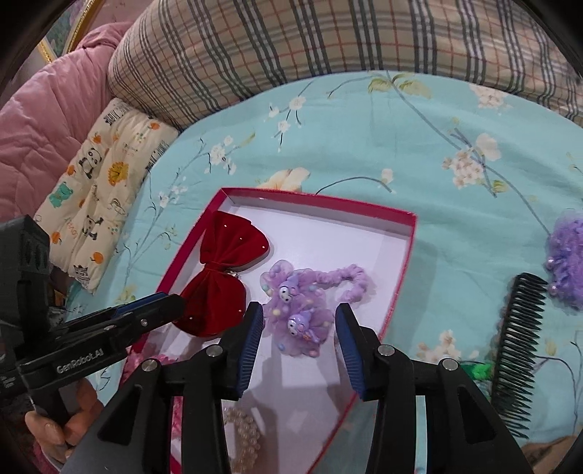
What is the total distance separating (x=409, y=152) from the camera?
188 mm

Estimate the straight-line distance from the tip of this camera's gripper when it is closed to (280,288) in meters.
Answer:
0.028

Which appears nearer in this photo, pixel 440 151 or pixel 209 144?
pixel 440 151

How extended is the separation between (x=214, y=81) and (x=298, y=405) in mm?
477

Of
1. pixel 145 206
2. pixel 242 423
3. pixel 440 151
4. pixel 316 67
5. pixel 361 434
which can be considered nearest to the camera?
pixel 361 434

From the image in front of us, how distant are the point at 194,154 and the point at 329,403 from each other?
0.393 metres

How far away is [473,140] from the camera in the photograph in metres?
0.158

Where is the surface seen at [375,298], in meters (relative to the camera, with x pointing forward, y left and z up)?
(0.155, -0.058, -0.034)

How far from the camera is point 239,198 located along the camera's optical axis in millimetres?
244

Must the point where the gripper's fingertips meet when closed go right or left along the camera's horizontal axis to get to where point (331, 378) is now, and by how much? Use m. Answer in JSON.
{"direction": "right", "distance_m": 0.023}

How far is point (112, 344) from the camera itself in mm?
82

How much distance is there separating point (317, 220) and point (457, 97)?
0.238 metres

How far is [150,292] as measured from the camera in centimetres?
25.1

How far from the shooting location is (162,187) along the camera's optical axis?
34.4 centimetres

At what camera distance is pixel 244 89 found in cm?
32.1

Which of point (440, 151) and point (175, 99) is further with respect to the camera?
point (175, 99)

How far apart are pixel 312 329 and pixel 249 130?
28.2 centimetres

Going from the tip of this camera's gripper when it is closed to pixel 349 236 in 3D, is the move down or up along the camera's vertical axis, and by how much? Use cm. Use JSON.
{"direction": "up", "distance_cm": 4.9}

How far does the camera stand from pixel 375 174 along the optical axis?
0.649 ft

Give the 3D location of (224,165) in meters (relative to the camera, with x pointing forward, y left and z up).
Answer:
(0.289, 0.099, 0.119)

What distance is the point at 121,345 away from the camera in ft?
0.294

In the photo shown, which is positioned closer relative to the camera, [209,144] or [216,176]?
[216,176]

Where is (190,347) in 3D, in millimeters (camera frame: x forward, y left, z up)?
(189, 103, -94)

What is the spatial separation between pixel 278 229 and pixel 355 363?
6.27 inches

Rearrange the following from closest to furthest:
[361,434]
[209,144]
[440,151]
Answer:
[361,434], [440,151], [209,144]

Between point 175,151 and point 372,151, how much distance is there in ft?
1.241

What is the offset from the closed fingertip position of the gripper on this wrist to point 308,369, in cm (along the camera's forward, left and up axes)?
(1.7, -0.8, -4.8)
